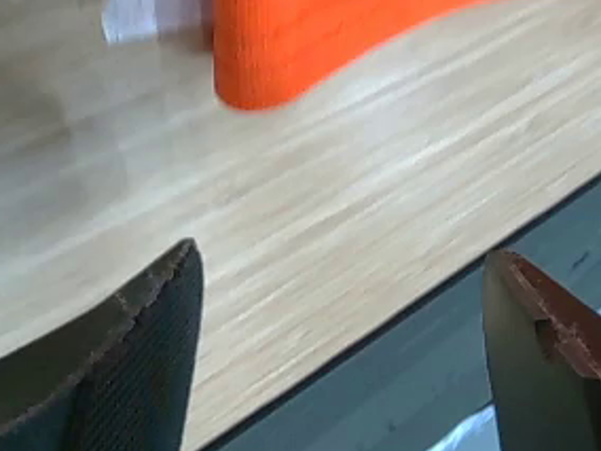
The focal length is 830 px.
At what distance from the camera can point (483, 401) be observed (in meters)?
0.372

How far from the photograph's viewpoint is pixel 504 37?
217 millimetres

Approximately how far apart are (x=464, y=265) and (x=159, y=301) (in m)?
0.188

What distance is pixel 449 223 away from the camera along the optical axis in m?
0.261

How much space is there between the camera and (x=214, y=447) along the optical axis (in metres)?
0.249

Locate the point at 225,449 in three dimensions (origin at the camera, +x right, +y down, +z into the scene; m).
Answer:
(-0.021, 0.065, 0.251)

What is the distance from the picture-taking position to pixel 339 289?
24.1 centimetres

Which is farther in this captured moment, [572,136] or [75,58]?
[572,136]

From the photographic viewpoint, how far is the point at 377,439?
318 millimetres

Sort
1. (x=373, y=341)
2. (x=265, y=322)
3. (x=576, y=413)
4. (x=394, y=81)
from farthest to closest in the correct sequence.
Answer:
1. (x=373, y=341)
2. (x=265, y=322)
3. (x=394, y=81)
4. (x=576, y=413)

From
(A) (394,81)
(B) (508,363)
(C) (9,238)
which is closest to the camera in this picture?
(B) (508,363)

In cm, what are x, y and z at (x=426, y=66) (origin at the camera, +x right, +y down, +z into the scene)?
(3.1, -3.9, 20.2)

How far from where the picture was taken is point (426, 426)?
34.4cm

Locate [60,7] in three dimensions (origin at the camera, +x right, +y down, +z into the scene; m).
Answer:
(-0.037, -0.034, 0.130)

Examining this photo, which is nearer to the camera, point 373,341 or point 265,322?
point 265,322

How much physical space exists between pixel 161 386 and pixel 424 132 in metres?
0.122

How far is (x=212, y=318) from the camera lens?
209 millimetres

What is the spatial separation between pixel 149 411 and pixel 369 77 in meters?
0.104

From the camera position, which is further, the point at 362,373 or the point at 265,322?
the point at 362,373

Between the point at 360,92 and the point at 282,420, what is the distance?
117mm

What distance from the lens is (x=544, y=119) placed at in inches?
10.25

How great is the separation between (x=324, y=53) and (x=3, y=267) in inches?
2.77

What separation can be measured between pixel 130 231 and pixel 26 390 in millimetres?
86
